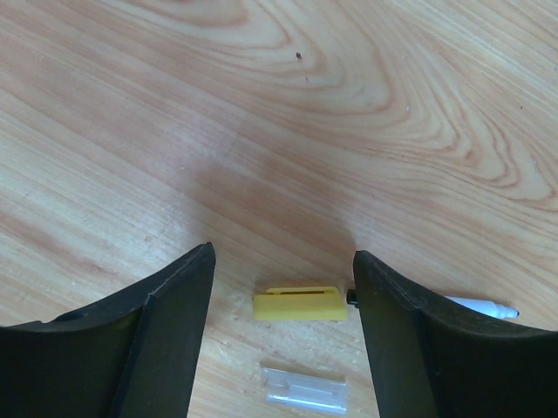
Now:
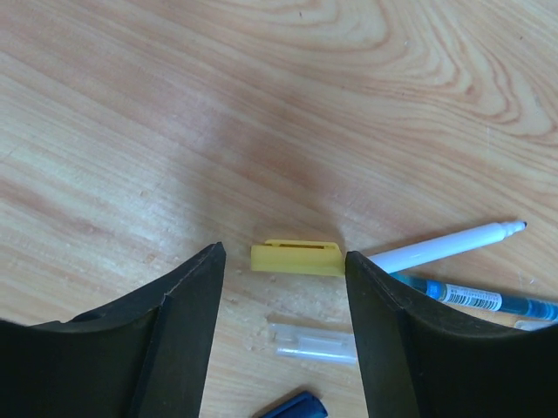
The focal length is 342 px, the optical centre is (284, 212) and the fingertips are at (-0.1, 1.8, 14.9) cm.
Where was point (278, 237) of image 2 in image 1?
[279, 286]
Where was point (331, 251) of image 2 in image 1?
[331, 295]
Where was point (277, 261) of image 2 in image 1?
[277, 308]
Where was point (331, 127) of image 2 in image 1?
[332, 185]
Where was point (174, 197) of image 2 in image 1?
[177, 243]
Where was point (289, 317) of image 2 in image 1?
[282, 363]
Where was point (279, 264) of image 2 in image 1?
[278, 311]
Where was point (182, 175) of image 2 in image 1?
[186, 223]
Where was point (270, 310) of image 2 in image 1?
[264, 355]
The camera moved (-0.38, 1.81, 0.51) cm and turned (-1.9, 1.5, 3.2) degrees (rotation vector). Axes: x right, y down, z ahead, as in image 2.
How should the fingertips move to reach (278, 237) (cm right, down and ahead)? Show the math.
Same point in image 1: (279, 286)
Lens distortion: small
Corrected for the turn = (279, 286) rotated by (1.9, -1.5, -3.2) degrees = (274, 275)
Parallax in y = 275 − 237 = 38 px
Pixels from centre = 275 − 212 = 63 px
Depth = (focal length × move down − pixels from centre × move ahead) ÷ parallax = (342 × 1.81 − 63 × 0.51) ÷ 38 = (619.02 − 32.13) ÷ 38 = 586.89 ÷ 38 = 15.4 cm
Right of the camera = (x − centre x) × depth ÷ focal length = (278 − 284) × 15.4 ÷ 342 = -0.3 cm
Down from the camera = (y − centre y) × depth ÷ focal length = (237 − 212) × 15.4 ÷ 342 = 1.1 cm
Offset = (right, down, depth) − fingertips = (-0.3, 1.1, 15.4) − (-0.1, 1.8, 14.9) = (-0.2, -0.7, 0.5) cm
Between the fingers? maybe
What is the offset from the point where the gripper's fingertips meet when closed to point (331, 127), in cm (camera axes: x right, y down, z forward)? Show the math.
Same point in image 1: (332, 185)
Lens distortion: small
Corrected for the turn = (332, 185) rotated by (1.9, -1.5, -3.2) degrees = (321, 171)
Parallax in y = 171 − 127 = 44 px
Pixels from centre = 171 − 212 = -41 px
Depth = (focal length × move down − pixels from centre × move ahead) ÷ parallax = (342 × 1.81 − (-41) × 0.51) ÷ 44 = (619.02 − (-20.91)) ÷ 44 = 639.93 ÷ 44 = 14.5 cm
Right of the camera = (x − centre x) × depth ÷ focal length = (331 − 284) × 14.5 ÷ 342 = 2.0 cm
Down from the camera = (y − centre y) × depth ÷ focal length = (127 − 212) × 14.5 ÷ 342 = -3.6 cm
Offset = (right, down, depth) − fingertips = (2.0, -3.6, 14.5) − (-0.1, 1.8, 14.9) = (2.1, -5.4, -0.4) cm
Between the fingers? no
